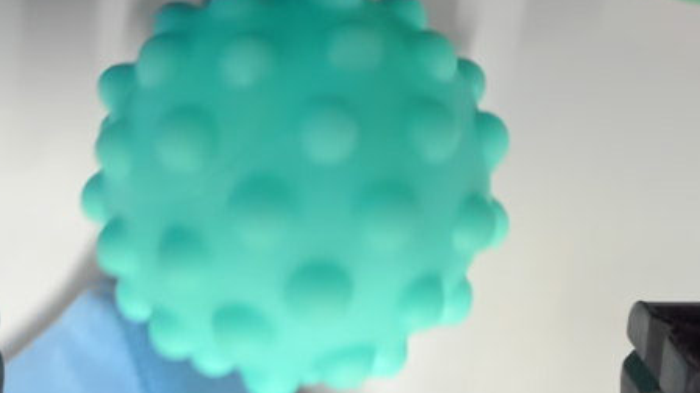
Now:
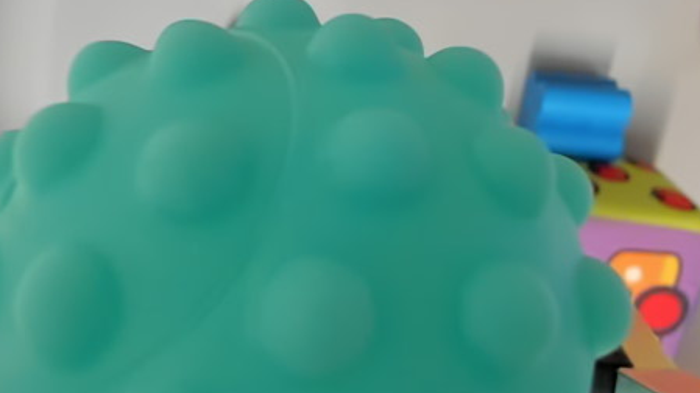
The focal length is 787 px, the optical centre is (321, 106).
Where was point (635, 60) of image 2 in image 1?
out of view
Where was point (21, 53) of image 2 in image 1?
out of view
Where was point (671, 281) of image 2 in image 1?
out of view
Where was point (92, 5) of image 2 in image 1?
out of view
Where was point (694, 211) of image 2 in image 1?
out of view
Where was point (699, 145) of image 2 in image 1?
out of view
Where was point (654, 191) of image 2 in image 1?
out of view
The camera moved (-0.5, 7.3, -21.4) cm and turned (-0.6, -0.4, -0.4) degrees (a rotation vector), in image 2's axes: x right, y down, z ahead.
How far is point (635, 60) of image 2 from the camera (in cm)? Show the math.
Match in image 1: out of view, so can't triangulate
Estimated depth ≈ 39.2 cm
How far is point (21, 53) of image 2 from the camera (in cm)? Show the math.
Match in image 1: out of view, so can't triangulate
Estimated depth ≈ 38.7 cm
